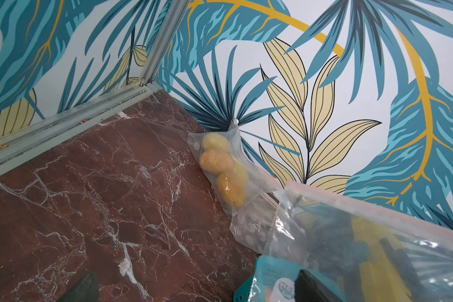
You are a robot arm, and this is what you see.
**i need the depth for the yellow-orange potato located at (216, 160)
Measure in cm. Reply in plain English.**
From the lens, the yellow-orange potato located at (216, 160) is about 52.7 cm away.

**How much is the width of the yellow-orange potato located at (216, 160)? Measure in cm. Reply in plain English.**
The width across the yellow-orange potato located at (216, 160) works out to 5.8 cm.

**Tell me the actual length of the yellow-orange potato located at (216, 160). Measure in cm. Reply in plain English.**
In real life, the yellow-orange potato located at (216, 160) is about 9.1 cm long.

